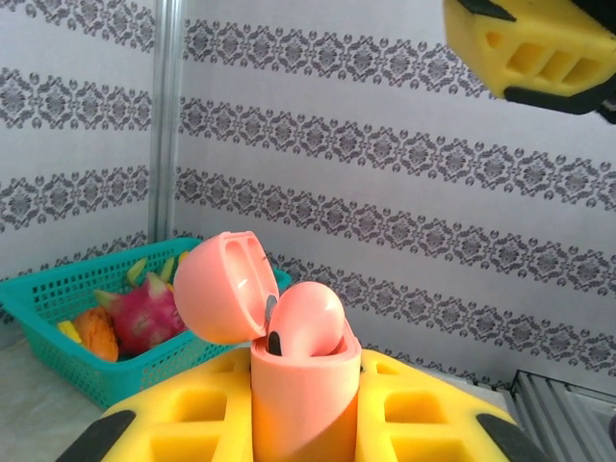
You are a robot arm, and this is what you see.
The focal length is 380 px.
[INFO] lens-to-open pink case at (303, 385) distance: 63 mm
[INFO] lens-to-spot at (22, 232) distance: 516 mm
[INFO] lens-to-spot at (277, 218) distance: 721 mm
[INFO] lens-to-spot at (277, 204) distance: 714 mm
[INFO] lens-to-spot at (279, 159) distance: 692 mm
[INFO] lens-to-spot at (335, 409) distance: 65 mm
